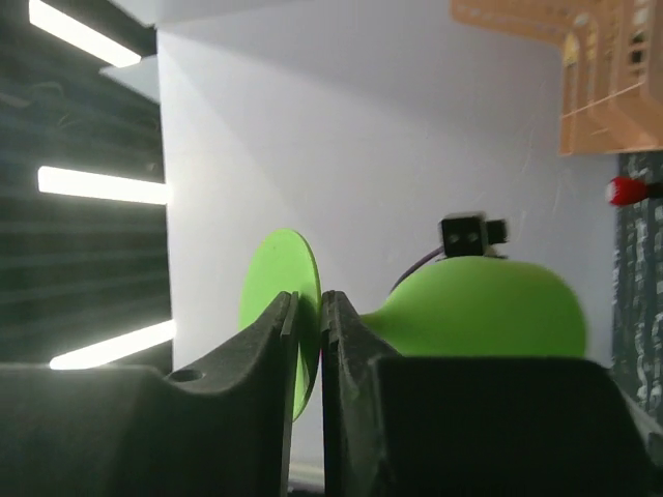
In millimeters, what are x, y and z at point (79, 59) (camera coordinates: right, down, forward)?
(-1351, -1030, 2150)

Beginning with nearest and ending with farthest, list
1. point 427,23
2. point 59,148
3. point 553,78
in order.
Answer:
1. point 553,78
2. point 427,23
3. point 59,148

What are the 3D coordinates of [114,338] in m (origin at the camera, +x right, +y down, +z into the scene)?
(-1.091, 0.430, 2.026)

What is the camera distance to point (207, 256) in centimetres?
94.9

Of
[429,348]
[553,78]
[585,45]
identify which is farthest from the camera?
[553,78]

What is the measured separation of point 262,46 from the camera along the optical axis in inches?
34.48

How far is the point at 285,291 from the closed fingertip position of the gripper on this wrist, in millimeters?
10

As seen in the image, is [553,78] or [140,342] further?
[140,342]

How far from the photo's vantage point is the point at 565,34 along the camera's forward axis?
657 millimetres

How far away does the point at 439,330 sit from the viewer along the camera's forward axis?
0.160m

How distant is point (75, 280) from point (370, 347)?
91.13 inches

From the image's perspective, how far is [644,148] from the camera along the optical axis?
489 mm

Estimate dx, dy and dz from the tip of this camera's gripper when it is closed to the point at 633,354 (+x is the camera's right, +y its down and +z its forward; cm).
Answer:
(45.8, 13.6, 45.2)

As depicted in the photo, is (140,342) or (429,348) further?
(140,342)

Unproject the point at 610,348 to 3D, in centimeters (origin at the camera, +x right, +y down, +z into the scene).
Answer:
(48.3, 16.7, 70.0)

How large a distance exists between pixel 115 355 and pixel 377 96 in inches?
73.51

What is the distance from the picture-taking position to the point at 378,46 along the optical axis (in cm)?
80.5

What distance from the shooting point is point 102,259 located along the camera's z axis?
216.6 centimetres

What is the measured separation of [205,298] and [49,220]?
1.444 m

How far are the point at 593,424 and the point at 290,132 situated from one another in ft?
2.914

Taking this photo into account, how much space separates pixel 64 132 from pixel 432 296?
241.0 centimetres

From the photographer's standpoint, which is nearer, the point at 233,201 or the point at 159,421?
the point at 159,421

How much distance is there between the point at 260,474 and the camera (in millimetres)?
72

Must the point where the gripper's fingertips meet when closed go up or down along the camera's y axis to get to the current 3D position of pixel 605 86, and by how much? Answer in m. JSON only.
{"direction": "up", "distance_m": 0.235}

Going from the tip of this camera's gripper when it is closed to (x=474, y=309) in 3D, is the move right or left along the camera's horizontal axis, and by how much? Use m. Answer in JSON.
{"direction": "right", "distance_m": 0.066}

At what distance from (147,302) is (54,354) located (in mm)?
611

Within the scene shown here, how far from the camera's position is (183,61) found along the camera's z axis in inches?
36.97
